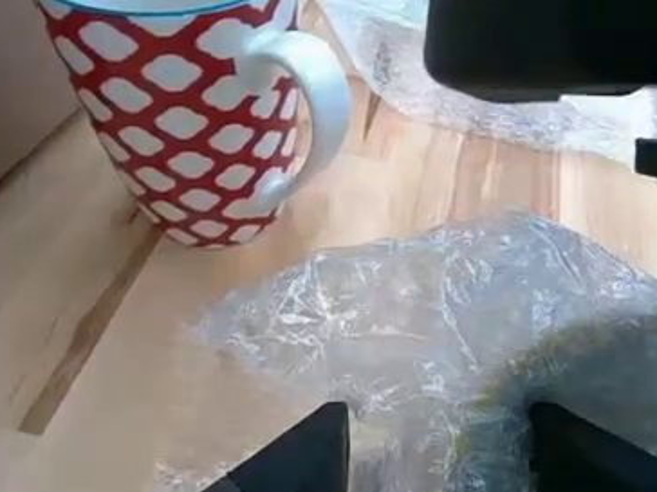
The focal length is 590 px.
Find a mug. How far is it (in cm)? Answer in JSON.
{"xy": [194, 71], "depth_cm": 17.4}
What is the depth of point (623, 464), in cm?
7.8
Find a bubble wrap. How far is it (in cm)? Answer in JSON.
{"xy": [594, 125], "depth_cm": 31.4}
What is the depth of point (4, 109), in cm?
24.6
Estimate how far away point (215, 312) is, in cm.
22.6
